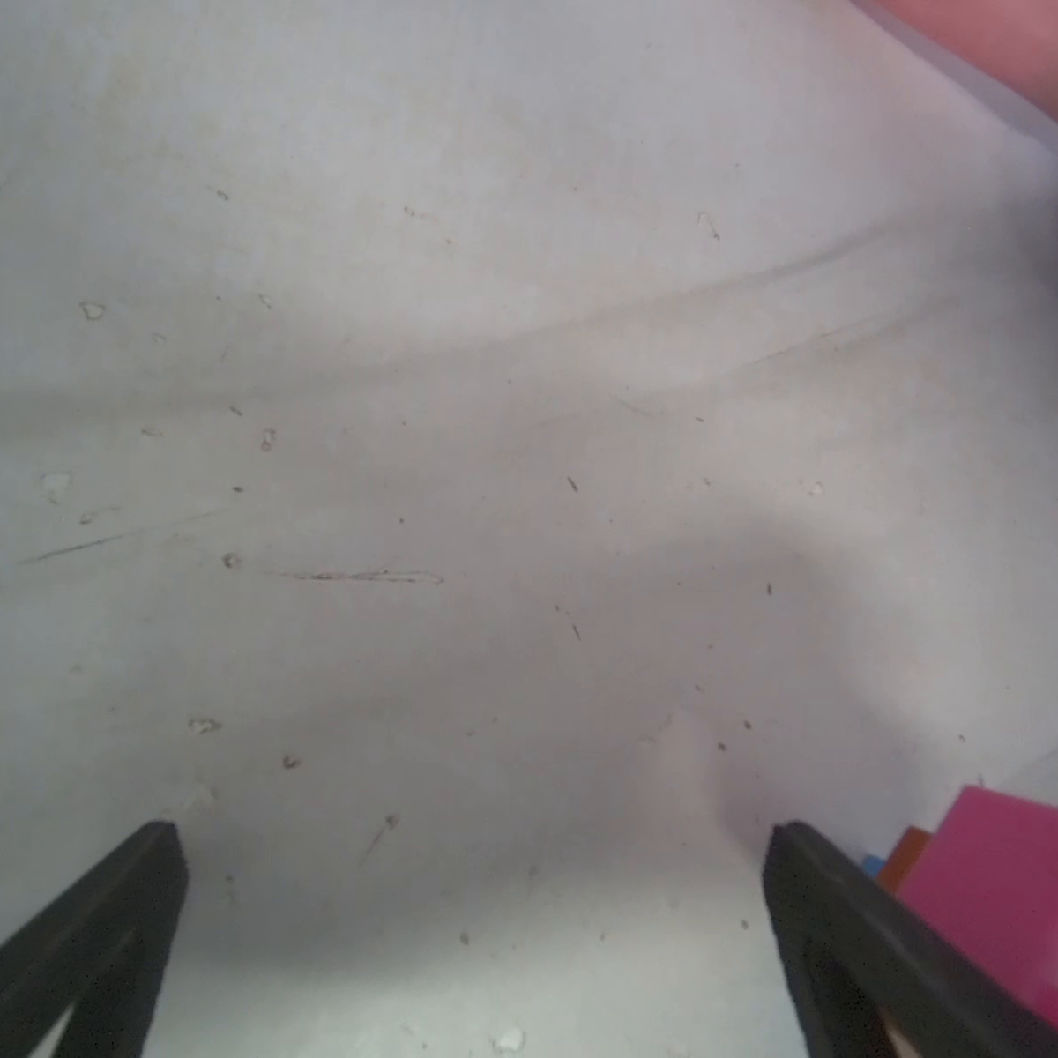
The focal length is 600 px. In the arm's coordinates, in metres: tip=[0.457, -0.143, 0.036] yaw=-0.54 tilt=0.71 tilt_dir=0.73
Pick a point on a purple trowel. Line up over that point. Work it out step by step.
Purple trowel: at (1046, 46)
Spot straight below the gripper: (465, 831)
Error right in the image ≈ 0.134 m
Error up in the image ≈ 0.163 m
Image right, in the arm's axes = (cos(yaw), sin(yaw)) = (cos(-0.54), sin(-0.54)) = (0.858, -0.514)
Image up, in the arm's axes = (-sin(yaw), cos(yaw)) = (0.514, 0.858)
Move = error right × image right + error up × image up = 0.134 × (0.858, -0.514) + 0.163 × (0.514, 0.858) = (0.199, 0.071) m
Target = tip + move = (0.457, -0.143) + (0.199, 0.071) = (0.656, -0.072) m
Distance to move = √(0.199² + 0.071²) = 0.211 m
Lined up to begin with (within 0.02 m)? 0.211 ≥ 0.02, so no
